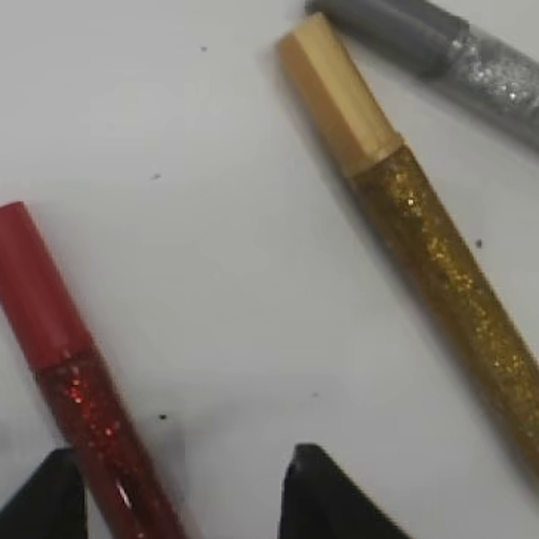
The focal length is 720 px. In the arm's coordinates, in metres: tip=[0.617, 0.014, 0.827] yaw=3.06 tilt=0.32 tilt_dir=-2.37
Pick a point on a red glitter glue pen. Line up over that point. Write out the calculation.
Red glitter glue pen: pixel (104, 449)
Spot straight below the gripper: (141, 403)
Gap right in the picture ~ -0.011 m
Gap up in the picture ~ -0.005 m
Picture right, in the arm's axes = (cos(yaw), sin(yaw)) = (cos(3.06), sin(3.06)) = (-0.997, 0.082)
Picture up, in the arm's axes = (-sin(yaw), cos(yaw)) = (-0.082, -0.997)
Move = gap right * picture right + gap up * picture up = -0.011 * (-0.997, 0.082) + (-0.005) * (-0.082, -0.997) = (0.011, 0.004) m
New position = tip + move = (0.617, 0.014) + (0.011, 0.004) = (0.628, 0.018) m
Distance to move = sqrt(0.011**2 + 0.004**2) = 0.012 m
Lined up already (within 0.02 m)? 0.012 < 0.02, so yes
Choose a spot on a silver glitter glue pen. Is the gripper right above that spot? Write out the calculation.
Silver glitter glue pen: pixel (489, 85)
Spot straight below the gripper: (141, 403)
Gap right in the picture ~ 0.074 m
Gap up in the picture ~ 0.066 m
Picture right, in the arm's axes = (cos(yaw), sin(yaw)) = (cos(3.06), sin(3.06)) = (-0.997, 0.082)
Picture up, in the arm's axes = (-sin(yaw), cos(yaw)) = (-0.082, -0.997)
Move = gap right * picture right + gap up * picture up = 0.074 * (-0.997, 0.082) + 0.066 * (-0.082, -0.997) = (-0.079, -0.060) m
New position = tip + move = (0.617, 0.014) + (-0.079, -0.060) = (0.538, -0.046) m
Distance to move = sqrt((-0.079)**2 + (-0.060)**2) = 0.099 m
Lined up (within 0.02 m)? 0.099 >= 0.02, so no
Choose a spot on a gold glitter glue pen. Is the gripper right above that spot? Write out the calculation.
Gold glitter glue pen: pixel (437, 261)
Spot straight below the gripper: (141, 403)
Gap right in the picture ~ 0.062 m
Gap up in the picture ~ 0.029 m
Picture right, in the arm's axes = (cos(yaw), sin(yaw)) = (cos(3.06), sin(3.06)) = (-0.997, 0.082)
Picture up, in the arm's axes = (-sin(yaw), cos(yaw)) = (-0.082, -0.997)
Move = gap right * picture right + gap up * picture up = 0.062 * (-0.997, 0.082) + 0.029 * (-0.082, -0.997) = (-0.064, -0.024) m
New position = tip + move = (0.617, 0.014) + (-0.064, -0.024) = (0.553, -0.010) m
Distance to move = sqrt((-0.064)**2 + (-0.024)**2) = 0.068 m
Lined up (within 0.02 m)? 0.068 >= 0.02, so no
